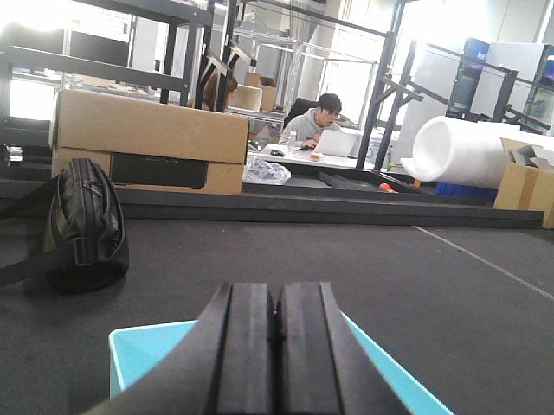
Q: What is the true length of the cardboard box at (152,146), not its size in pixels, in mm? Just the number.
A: 477
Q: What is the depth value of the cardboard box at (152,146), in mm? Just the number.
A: 1080
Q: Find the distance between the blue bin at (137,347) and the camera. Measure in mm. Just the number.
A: 479
